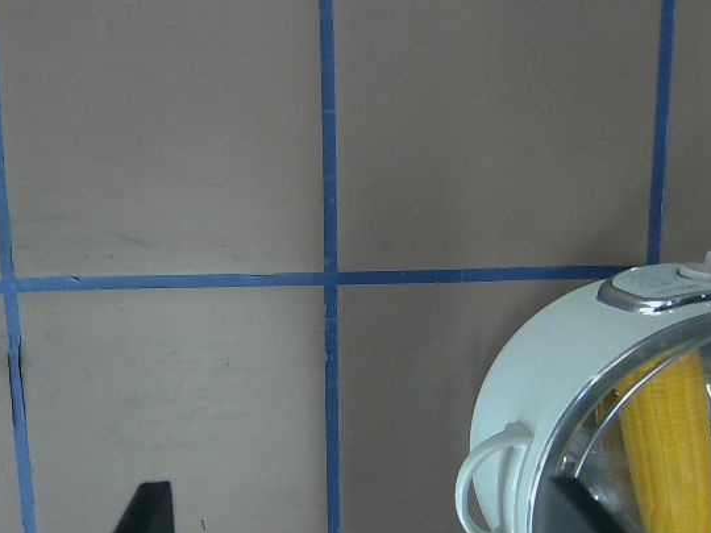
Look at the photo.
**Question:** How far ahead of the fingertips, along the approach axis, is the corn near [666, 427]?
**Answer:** 20.6 centimeters

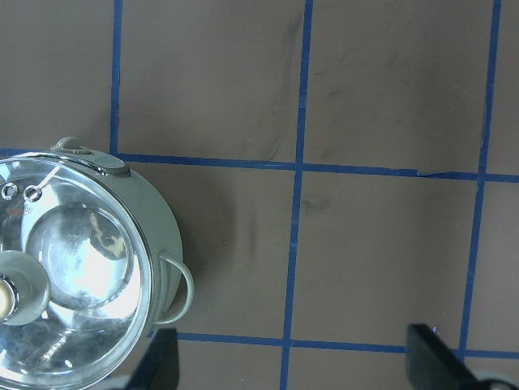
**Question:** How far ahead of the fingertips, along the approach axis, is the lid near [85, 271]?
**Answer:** 25.6 centimeters

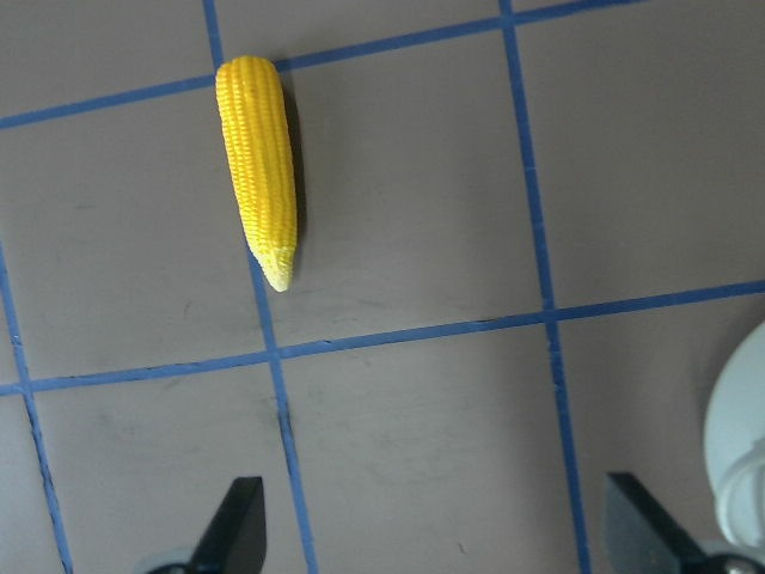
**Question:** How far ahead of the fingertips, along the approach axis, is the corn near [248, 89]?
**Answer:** 28.3 centimeters

